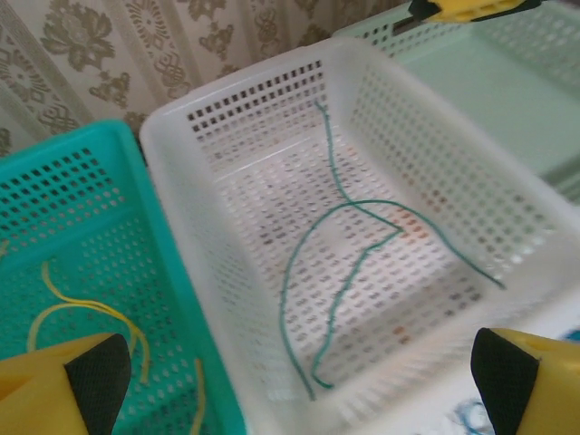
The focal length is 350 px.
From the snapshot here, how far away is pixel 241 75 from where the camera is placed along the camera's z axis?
0.376 meters

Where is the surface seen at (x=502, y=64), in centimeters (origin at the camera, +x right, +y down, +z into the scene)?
(29.6, -21.7, 49.4)

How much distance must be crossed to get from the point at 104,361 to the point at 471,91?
52.4 centimetres

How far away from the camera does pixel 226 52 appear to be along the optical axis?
461mm

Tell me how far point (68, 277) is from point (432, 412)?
0.376 meters

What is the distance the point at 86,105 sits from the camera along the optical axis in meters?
0.407

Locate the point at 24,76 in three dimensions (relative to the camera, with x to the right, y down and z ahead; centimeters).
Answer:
(-27.2, -14.4, 35.5)

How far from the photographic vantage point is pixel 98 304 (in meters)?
0.332

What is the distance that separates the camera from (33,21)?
1.085ft

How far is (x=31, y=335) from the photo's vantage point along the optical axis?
1.098 ft

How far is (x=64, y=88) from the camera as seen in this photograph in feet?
1.253

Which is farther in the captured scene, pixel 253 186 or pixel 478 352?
pixel 253 186

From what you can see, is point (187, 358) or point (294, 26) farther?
point (294, 26)

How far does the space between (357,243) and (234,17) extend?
0.315 m

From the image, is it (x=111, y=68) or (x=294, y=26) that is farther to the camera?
(x=294, y=26)

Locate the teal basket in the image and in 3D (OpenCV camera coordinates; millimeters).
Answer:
(54,199), at (-259, -20, 381)

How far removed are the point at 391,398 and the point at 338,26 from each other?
0.514 metres

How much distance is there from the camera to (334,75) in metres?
0.410
